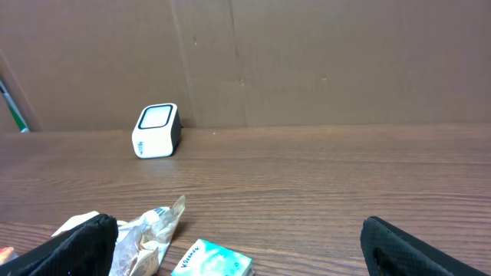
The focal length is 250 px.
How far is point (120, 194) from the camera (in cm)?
44.9
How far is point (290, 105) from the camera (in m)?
0.606
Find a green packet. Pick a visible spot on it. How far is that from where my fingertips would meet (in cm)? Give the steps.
Where the fingertips would meet: pixel (242, 228), depth: about 9.5 cm
Green packet: pixel (209, 260), depth: about 26.5 cm
Forward = object depth - fingertip depth = 26.5 - 9.5 = 17.0 cm
Right of the fingertips: about -3.6 cm
Down from the fingertips: about 9.7 cm
Distance = sqrt(forward^2 + right^2 + down^2) = sqrt(17.0^2 + (-3.6)^2 + 9.7^2) = 19.9 cm
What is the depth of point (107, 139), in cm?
69.7
